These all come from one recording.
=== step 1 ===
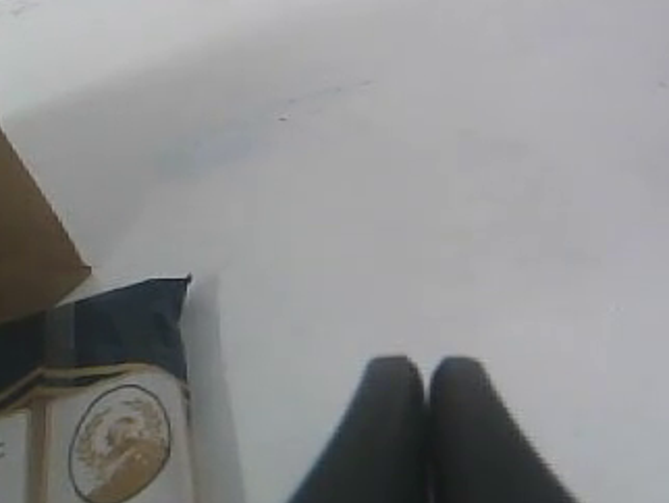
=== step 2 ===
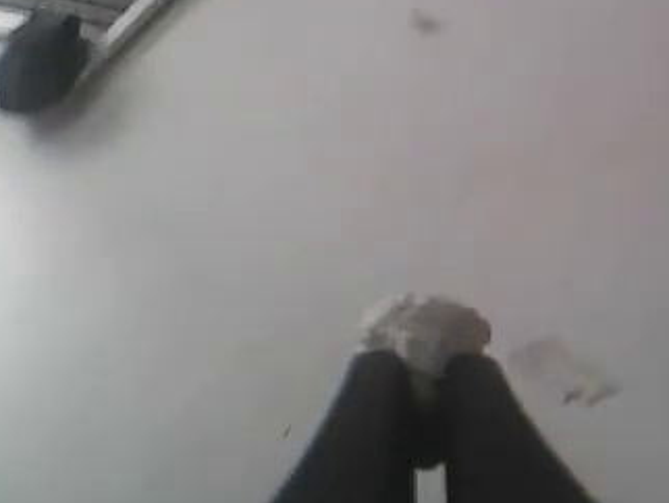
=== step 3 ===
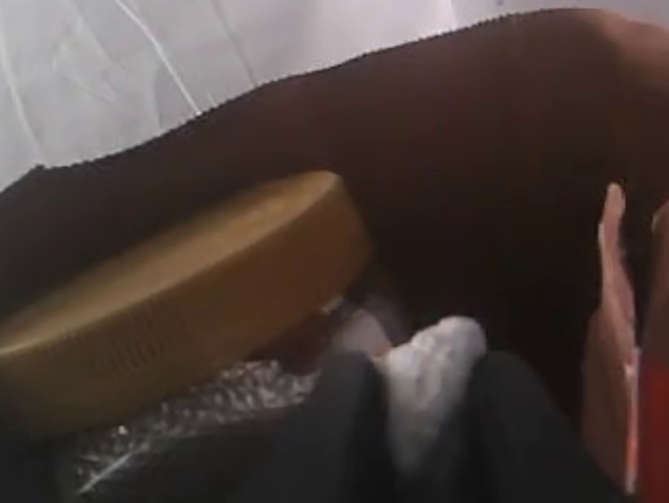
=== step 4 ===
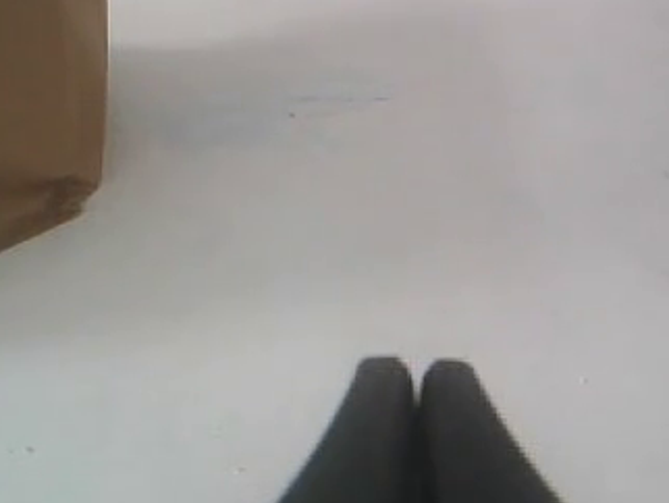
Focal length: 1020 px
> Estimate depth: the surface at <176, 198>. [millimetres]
Looks like 436 millimeters.
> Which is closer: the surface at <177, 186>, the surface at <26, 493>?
It's the surface at <26, 493>.
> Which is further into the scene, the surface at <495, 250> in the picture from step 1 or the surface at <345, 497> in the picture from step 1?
Farther: the surface at <495, 250> in the picture from step 1
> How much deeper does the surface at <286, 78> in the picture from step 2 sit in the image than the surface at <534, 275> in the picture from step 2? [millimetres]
Just about 166 millimeters.
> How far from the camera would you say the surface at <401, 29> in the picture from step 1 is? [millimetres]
Around 508 millimeters.
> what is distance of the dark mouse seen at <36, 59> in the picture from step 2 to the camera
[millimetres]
Estimated at 701 millimeters.
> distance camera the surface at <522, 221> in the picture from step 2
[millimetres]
527 millimeters, roughly.
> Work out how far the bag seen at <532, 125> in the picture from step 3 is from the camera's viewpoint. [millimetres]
Depth: 306 millimeters.
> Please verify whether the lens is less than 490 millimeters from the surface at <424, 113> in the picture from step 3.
yes
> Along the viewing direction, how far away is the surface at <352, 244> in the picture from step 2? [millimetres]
I'd say 555 millimeters.
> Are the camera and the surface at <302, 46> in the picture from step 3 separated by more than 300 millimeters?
yes
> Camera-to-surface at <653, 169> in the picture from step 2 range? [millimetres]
Roughly 518 millimeters.
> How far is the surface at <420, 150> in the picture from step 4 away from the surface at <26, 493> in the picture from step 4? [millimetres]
About 215 millimeters.
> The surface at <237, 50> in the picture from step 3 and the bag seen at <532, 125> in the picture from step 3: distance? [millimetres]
The distance is about 393 millimeters.
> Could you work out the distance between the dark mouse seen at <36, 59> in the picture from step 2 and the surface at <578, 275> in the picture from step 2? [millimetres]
Around 406 millimeters.
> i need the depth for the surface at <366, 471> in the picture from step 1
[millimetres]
Around 92 millimeters.
